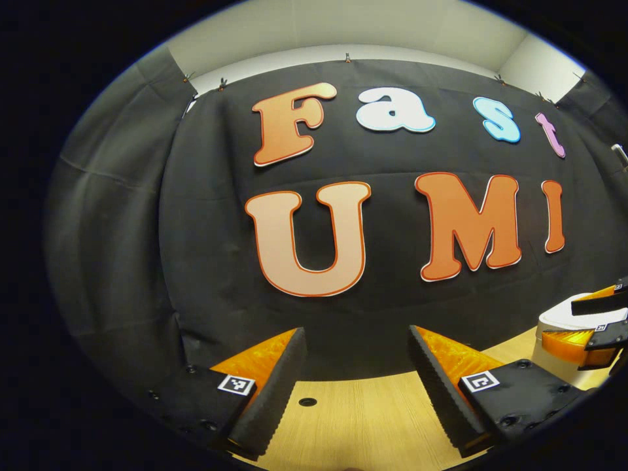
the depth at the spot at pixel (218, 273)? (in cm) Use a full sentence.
The distance between the camera and the spot at pixel (218, 273) comes out to 51.2 centimetres.
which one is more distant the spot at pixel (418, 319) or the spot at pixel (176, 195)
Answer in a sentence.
Between the spot at pixel (176, 195) and the spot at pixel (418, 319), the one that lies farther from the camera is the spot at pixel (176, 195).
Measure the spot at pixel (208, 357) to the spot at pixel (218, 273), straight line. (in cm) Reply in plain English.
Straight-line distance, the spot at pixel (208, 357) to the spot at pixel (218, 273): 28.8 centimetres.
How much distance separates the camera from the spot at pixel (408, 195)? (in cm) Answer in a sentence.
The spot at pixel (408, 195) appears at a camera distance of 45.5 centimetres.
